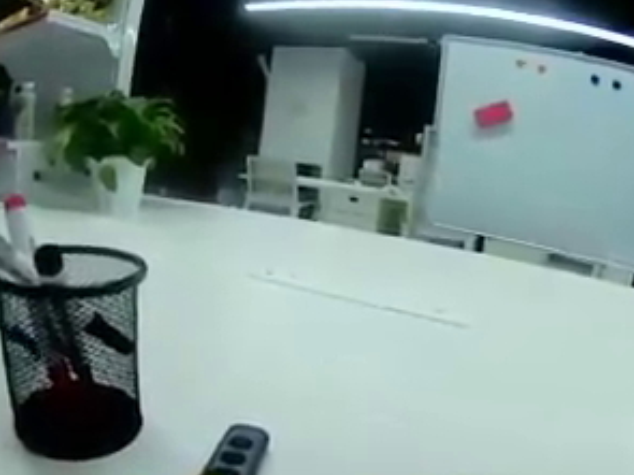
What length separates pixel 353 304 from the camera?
21.34 inches

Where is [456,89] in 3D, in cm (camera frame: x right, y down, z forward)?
(41.5, -44.5, 125.5)

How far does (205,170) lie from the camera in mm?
5510

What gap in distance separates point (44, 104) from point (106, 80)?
0.330 meters

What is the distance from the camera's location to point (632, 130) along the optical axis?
103.6 centimetres

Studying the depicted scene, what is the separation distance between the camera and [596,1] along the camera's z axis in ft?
9.177

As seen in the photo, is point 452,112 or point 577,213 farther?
point 452,112

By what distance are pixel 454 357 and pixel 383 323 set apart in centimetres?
10.0

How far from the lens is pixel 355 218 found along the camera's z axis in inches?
131.34

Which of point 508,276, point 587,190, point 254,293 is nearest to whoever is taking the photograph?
point 254,293

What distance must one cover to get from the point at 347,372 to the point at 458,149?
106.7 cm

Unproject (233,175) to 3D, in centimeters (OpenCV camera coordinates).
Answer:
(-110.7, -83.8, 592.9)

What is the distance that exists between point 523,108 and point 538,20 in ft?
9.774

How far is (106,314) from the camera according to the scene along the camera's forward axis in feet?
0.627

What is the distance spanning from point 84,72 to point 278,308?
125.8 cm

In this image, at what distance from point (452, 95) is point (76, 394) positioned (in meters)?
1.294

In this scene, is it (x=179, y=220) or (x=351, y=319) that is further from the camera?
(x=179, y=220)

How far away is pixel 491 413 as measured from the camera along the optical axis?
0.300 meters

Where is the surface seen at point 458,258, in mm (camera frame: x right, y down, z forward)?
(315, 45, 972)

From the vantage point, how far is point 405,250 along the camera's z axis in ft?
3.216

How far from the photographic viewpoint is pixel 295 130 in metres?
5.974

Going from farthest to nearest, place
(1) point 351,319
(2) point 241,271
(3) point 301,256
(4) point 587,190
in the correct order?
(4) point 587,190 > (3) point 301,256 > (2) point 241,271 > (1) point 351,319
